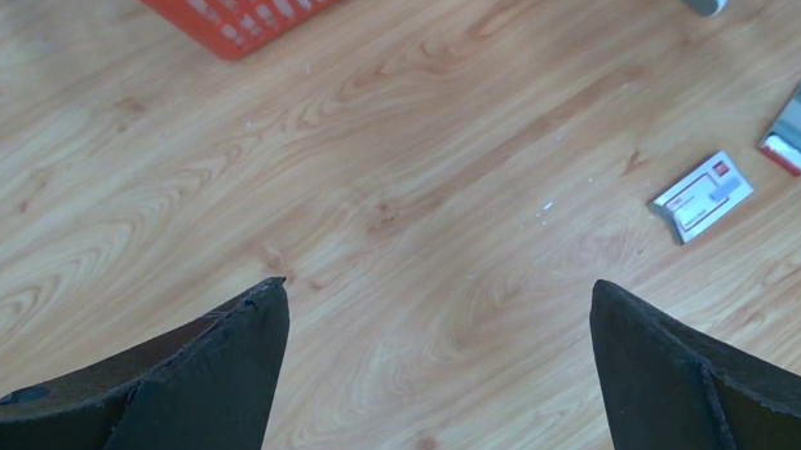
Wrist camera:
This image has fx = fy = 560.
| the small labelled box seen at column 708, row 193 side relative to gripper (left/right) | right |
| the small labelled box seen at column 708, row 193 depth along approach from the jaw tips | 19.9 centimetres |
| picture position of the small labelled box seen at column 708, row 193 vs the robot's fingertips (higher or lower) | higher |
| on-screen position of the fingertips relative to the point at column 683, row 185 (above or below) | below |
